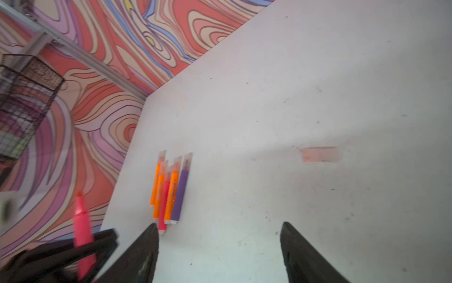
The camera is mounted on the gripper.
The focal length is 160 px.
Q1. Were this image turned on its side clockwise, would the pink pen at (83, 238) be shown below or above the bright orange marker pen at (178, 160)?
A1. Above.

Q2. Looking from the camera, should the label 'the pink pen at (83, 238) is on the left of the bright orange marker pen at (178, 160)' be rejected?
A2. No.

Q3. If a sensor reports each object's distance from the lens in meters, which reading would be higher, the pink pen at (83, 238) or the bright orange marker pen at (178, 160)?
A3. The bright orange marker pen.

Q4. With y growing downward, would a filter keeping objects whose y is smaller than the y of the bright orange marker pen at (178, 160) keep the pink pen at (83, 238)?
A4. No.

